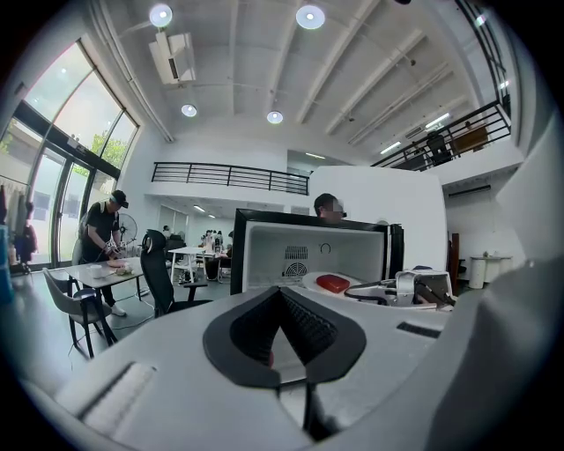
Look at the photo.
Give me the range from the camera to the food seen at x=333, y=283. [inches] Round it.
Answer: Depth: 10 inches.
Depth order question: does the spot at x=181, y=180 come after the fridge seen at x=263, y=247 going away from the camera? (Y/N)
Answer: Y
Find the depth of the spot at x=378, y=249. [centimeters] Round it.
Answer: About 33 centimeters.
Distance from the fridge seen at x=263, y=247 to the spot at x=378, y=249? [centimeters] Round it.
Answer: They're about 36 centimeters apart.
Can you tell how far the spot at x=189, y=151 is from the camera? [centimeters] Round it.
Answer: It's roughly 367 centimeters from the lens.
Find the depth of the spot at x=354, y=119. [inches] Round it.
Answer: 152 inches.
